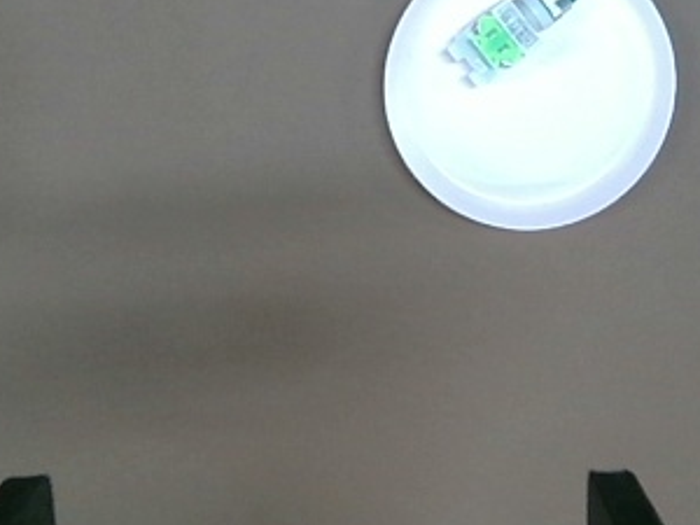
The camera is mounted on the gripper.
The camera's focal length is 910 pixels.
Q: Could you work out the distance between the pink plate at <533, 162> and pixel <624, 523> (inches)? Leave out the unit.
A: 18.6
Q: How far away does the pink plate at <533, 162> sit from the point where this was shot (inches)? Leave out the unit.
A: 23.0
Q: From this vantage point, how far off is pixel <24, 87> (inches)? Leave out the unit.
A: 23.5
Q: Pixel <624, 523> — depth (inches)? Leave out the unit.
A: 5.2
Q: What's the depth to pixel <509, 381> (inches)? Leave out the unit.
A: 24.6
Q: Give the depth of pixel <689, 201> relative to the camera. [inches] Leave out the unit.
A: 23.2
Q: Are the camera and pixel <558, 477> separated by more than 10 inches?
A: Yes.
